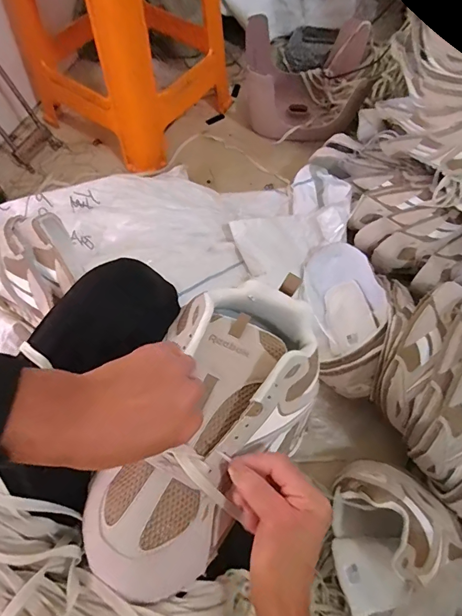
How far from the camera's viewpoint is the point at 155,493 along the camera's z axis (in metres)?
0.291

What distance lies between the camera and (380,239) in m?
0.774

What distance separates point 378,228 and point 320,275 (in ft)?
0.472

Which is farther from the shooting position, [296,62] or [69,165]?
[296,62]

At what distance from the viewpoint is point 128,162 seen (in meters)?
0.914

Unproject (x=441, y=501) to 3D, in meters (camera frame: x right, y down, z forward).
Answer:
(0.284, 0.261, 0.534)

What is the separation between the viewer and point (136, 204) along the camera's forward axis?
2.532 ft

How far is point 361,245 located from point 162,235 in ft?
1.285

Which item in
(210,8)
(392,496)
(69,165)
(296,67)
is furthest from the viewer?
(296,67)

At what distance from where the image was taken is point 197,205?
80.3 cm

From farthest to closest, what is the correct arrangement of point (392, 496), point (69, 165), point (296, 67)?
point (296, 67)
point (69, 165)
point (392, 496)

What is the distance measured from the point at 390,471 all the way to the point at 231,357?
0.402 metres

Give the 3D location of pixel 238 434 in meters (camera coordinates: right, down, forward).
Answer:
(0.006, 0.100, 0.312)

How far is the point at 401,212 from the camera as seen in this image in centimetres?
77.9

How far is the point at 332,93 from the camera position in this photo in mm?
1039

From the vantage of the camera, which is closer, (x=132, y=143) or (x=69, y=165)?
(x=132, y=143)

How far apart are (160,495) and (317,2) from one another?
54.53 inches

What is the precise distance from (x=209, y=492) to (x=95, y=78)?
1.196 meters

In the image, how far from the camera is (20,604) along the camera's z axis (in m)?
0.265

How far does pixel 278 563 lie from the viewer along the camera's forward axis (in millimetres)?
262

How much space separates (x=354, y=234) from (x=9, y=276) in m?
0.639

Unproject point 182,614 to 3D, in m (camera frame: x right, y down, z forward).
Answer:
(-0.035, 0.217, 0.281)
